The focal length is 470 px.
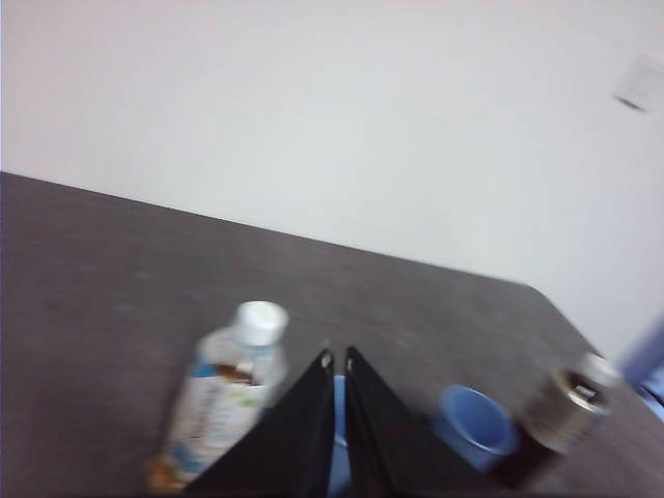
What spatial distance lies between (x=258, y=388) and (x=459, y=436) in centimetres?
25.8

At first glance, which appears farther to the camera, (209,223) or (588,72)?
(588,72)

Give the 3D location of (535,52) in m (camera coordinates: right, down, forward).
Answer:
(0.347, -0.350, 0.839)

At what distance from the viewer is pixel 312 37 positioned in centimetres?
71.3

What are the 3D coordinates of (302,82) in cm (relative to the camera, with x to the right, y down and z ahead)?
(-6.0, -26.6, 74.9)

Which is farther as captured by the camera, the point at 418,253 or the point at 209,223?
the point at 418,253

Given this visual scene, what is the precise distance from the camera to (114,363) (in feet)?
1.693

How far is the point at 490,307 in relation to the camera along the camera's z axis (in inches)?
40.33

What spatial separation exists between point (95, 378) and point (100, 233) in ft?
0.871

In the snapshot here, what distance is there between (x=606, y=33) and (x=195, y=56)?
28.37 inches

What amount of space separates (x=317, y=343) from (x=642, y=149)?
88.0 cm

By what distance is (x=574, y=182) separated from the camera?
1056 mm

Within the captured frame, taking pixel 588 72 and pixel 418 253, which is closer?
pixel 588 72

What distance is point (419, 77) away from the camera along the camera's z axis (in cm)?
80.2

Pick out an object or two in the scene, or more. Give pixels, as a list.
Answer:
- clear bottle (224, 399)

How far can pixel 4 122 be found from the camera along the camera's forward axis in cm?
67.4

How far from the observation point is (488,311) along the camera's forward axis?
100.0 cm

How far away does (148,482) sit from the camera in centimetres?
42.8
